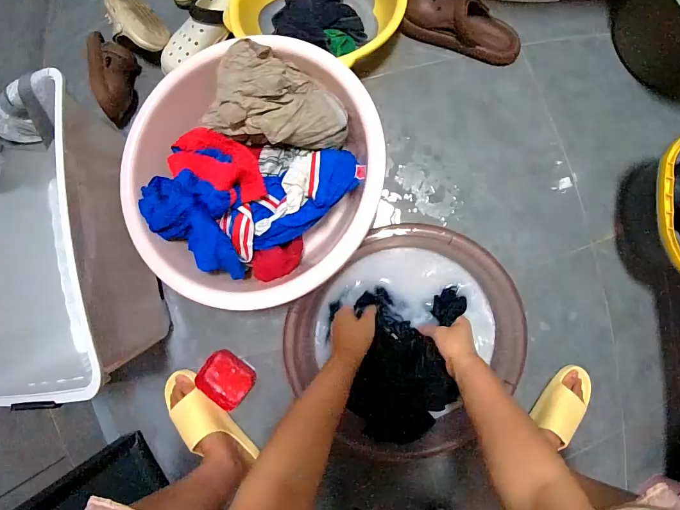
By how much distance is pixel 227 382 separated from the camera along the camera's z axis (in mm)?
653

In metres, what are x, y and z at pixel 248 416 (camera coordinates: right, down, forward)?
(-0.172, 0.299, 0.674)

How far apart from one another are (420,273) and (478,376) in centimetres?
20.2

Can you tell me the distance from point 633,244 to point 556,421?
362 millimetres

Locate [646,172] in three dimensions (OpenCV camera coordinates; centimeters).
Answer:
(60.1, -15.5, 59.2)

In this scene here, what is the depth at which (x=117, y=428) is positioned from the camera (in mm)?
632

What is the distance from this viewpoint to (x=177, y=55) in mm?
602

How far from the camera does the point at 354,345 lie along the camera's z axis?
0.528m

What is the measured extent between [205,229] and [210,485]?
38.3cm

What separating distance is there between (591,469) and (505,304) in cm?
45.4

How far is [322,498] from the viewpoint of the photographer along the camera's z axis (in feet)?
1.710

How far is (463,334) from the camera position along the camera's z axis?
53.2 centimetres

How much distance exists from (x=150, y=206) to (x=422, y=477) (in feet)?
1.893

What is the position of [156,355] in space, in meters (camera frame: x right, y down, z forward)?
(-0.344, 0.190, 0.669)

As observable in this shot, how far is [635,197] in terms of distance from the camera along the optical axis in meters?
0.598

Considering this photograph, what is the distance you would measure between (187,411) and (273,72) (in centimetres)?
56.1

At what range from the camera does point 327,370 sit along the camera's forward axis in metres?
0.475

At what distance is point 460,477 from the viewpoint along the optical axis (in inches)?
21.78
